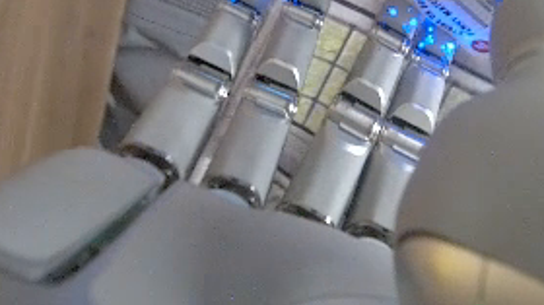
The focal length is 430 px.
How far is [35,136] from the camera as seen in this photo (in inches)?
18.87

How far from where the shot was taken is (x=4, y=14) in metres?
0.362

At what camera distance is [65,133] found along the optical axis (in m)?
0.540

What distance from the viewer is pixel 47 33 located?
1.418ft

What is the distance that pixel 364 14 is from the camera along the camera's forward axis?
52.1 centimetres

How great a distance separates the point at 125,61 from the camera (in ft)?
1.965
